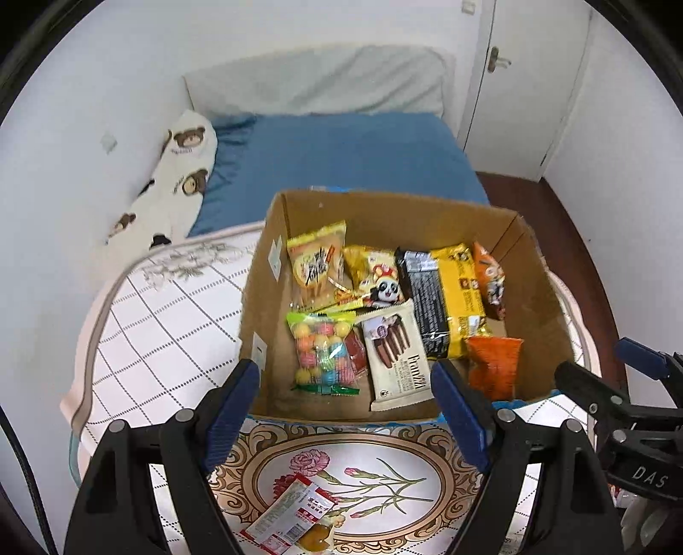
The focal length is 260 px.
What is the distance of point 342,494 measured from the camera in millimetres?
241

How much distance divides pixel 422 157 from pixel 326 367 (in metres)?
1.08

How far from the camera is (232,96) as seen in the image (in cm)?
112.0

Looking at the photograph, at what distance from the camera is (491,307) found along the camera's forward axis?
31.5 centimetres

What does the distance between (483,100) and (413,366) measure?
1812mm

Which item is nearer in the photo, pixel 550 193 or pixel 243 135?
pixel 243 135

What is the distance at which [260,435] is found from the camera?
0.26m

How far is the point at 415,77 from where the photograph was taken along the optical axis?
1082mm

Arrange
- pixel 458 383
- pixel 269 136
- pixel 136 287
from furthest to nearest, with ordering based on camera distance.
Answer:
pixel 269 136 > pixel 136 287 > pixel 458 383

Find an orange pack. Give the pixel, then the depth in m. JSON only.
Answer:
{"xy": [493, 365], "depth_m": 0.259}

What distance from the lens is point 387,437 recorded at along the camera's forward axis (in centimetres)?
26.8

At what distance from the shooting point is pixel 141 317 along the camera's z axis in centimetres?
30.0

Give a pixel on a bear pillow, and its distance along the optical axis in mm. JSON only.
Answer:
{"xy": [171, 188], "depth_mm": 892}

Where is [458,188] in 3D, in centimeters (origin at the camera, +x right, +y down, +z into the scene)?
(46.7, -40.7, 94.2)

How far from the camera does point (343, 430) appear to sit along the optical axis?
10.64 inches

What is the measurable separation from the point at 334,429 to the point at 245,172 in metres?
1.09

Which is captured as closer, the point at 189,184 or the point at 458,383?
the point at 458,383

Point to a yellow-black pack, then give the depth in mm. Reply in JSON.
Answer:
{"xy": [444, 305], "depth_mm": 310}

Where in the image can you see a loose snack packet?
(295,515)

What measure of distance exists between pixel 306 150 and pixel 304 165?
4.56 inches

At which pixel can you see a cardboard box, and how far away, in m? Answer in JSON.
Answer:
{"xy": [397, 209], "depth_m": 0.323}

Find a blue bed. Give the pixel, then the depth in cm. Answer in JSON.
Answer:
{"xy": [342, 158], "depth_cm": 103.3}

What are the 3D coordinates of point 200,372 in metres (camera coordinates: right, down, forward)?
(-0.176, 0.104, 0.279)
